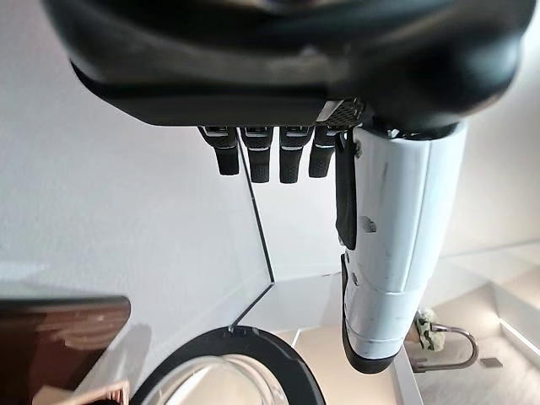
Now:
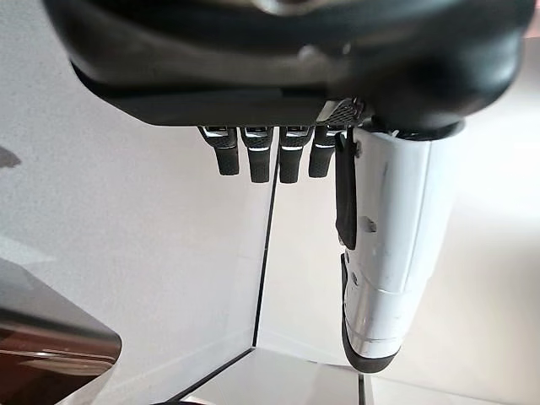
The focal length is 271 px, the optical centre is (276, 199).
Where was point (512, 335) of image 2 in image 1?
[486, 190]
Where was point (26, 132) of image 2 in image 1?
out of view
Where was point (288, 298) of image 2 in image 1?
[288, 231]
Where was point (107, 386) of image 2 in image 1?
[150, 350]
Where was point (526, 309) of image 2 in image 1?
[494, 163]
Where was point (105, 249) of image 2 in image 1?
[93, 242]
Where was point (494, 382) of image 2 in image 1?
[479, 235]
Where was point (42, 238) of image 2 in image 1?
[26, 250]
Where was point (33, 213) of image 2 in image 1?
[5, 231]
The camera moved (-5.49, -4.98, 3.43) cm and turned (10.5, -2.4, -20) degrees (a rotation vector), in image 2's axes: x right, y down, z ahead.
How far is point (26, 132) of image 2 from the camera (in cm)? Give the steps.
Same point in image 1: out of view, so can't triangulate
Depth ≈ 51.3 cm
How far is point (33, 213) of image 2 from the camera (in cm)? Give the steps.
Same point in image 1: (5, 231)
Lens distortion: small
With the camera's turn undone = (5, 231) rotated by (-10.5, 2.4, 20) degrees = (22, 188)
Shift in y = 188 - 213 = -25 px
Pixels from centre = 188 - 199 = -11 px
Depth = (focal length × move down - pixels from centre × move ahead) / shift = (271 × (-4.98) - (-11) × 3.43) / (-25) = (-1349.58 - (-37.73)) / (-25) = -1311.85 / (-25) = 52.5 cm
